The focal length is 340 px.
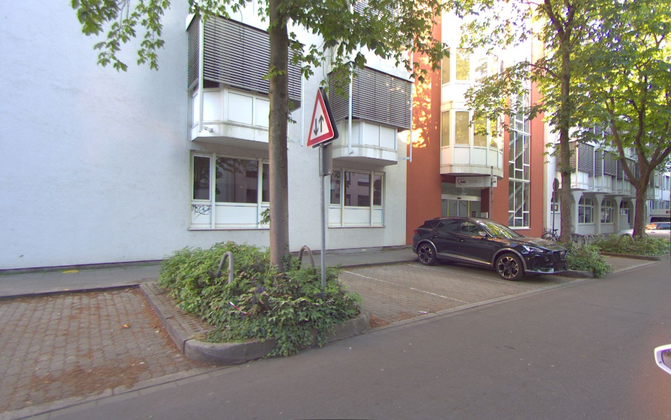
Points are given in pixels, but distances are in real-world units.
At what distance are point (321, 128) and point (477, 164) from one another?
1335 cm

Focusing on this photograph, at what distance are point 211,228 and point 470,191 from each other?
15.1m

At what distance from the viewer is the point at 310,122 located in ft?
16.2

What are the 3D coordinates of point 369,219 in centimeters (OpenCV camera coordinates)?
(125, 26, 1355)

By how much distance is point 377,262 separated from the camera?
1048 centimetres

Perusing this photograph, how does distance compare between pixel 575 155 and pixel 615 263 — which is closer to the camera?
pixel 615 263

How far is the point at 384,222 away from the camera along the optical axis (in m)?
14.0

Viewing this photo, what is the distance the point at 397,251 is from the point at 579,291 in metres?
6.38

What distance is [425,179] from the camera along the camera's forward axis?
15906 mm

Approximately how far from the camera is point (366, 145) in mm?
11788

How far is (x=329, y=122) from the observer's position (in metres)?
4.62

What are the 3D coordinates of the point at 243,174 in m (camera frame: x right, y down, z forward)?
(-3.91, -1.50, 14.16)

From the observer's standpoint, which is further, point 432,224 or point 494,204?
point 494,204

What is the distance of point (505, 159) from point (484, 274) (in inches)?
529

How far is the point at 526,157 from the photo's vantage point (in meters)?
21.9

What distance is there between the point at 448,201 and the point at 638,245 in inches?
353

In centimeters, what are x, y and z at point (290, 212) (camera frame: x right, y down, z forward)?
(-157, 2, 1137)

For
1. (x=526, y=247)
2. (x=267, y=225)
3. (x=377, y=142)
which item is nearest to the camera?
(x=267, y=225)

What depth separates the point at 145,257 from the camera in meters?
8.88

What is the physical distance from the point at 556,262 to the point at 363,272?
189 inches

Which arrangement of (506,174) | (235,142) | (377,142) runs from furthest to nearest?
(506,174) > (377,142) > (235,142)

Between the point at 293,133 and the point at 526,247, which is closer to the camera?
the point at 526,247

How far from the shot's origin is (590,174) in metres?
25.6
